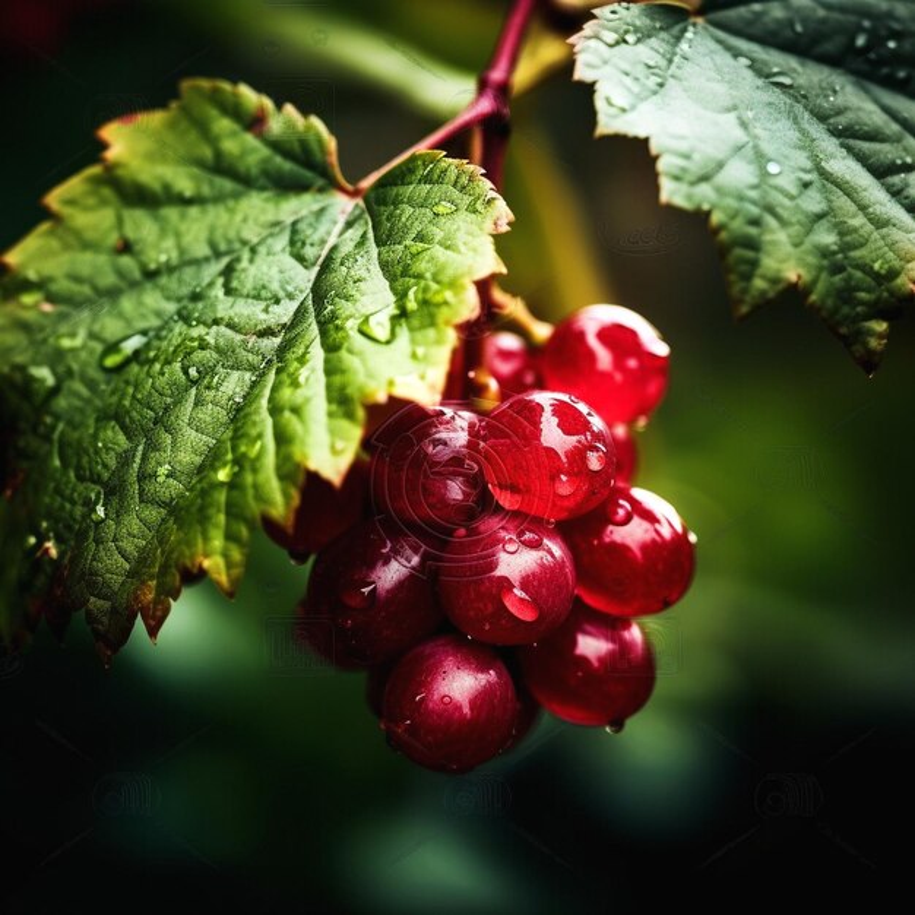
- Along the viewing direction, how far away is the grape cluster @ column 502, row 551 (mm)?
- It's about 161 millimetres away.
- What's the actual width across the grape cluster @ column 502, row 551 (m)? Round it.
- It's about 0.04 metres across.
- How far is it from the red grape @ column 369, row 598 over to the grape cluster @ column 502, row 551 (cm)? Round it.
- It comes to 2 centimetres.
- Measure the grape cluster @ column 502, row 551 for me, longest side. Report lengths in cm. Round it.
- I'd say 6 centimetres.
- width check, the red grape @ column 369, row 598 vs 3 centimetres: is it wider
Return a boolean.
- False
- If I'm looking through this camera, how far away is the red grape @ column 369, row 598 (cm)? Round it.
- Approximately 17 centimetres.
